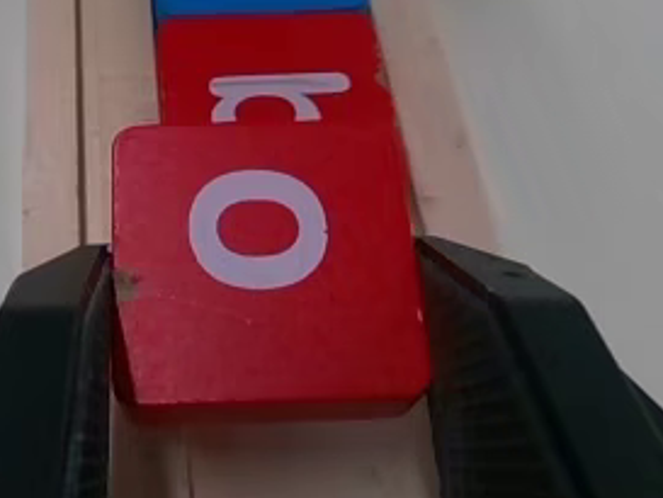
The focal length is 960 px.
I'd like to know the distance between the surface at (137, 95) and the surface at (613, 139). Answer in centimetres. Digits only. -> 6.9
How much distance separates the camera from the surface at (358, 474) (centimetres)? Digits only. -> 10.4
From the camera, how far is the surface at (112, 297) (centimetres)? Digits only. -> 9.3
